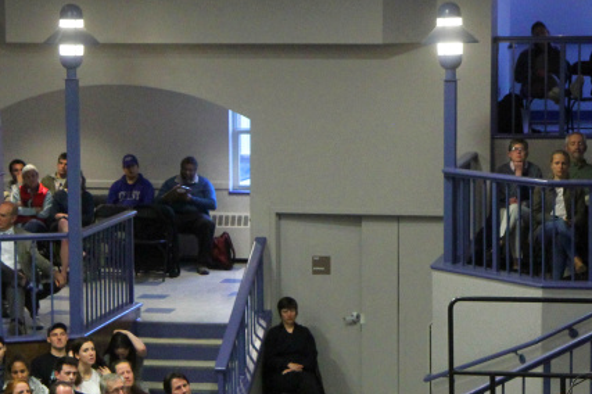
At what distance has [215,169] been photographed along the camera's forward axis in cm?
1733

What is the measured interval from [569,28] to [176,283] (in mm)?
4958

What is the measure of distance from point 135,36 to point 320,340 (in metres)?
3.19

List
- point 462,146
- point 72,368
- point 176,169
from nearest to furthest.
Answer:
point 72,368, point 462,146, point 176,169

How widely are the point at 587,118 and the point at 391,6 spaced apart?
7.13 ft

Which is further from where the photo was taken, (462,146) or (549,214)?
(462,146)

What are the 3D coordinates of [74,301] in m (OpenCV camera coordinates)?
(-1.68, 0.79, 12.27)

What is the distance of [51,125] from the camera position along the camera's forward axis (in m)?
17.6

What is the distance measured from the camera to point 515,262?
12100mm

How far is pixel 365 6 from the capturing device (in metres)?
13.9

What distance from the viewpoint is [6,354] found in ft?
38.6

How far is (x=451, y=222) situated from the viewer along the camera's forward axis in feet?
41.1

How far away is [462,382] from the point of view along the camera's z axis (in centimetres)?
1257

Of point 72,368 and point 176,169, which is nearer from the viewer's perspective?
point 72,368

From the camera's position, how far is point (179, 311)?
46.1 ft

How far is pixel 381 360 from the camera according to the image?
1463cm

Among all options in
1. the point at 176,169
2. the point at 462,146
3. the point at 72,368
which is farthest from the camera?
the point at 176,169

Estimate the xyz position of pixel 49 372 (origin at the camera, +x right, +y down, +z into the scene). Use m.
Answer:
(-1.72, 1.22, 11.30)

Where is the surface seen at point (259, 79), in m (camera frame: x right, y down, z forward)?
(-0.32, -1.04, 14.44)

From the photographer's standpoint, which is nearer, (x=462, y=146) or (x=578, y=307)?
(x=578, y=307)

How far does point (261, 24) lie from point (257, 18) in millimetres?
59

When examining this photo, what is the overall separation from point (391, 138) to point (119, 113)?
13.6ft

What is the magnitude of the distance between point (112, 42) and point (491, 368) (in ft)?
15.2
